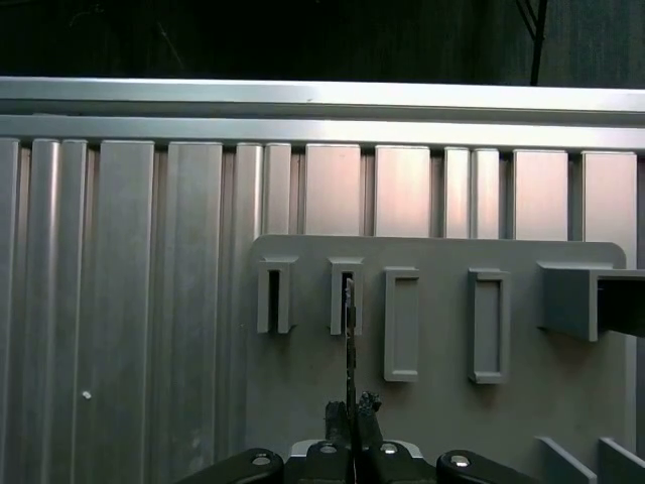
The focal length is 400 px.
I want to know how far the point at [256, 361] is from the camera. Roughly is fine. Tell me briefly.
Roughly 9 inches.

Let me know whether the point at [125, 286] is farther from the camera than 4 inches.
Yes

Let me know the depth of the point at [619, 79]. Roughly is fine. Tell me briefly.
Roughly 42 inches from the viewpoint.

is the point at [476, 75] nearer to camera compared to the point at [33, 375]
No

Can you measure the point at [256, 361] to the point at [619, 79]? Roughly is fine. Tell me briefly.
Around 51 inches, point to point.

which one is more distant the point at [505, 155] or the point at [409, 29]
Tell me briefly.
The point at [409, 29], I'd say.

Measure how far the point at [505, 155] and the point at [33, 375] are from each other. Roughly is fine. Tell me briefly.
Roughly 12 inches.

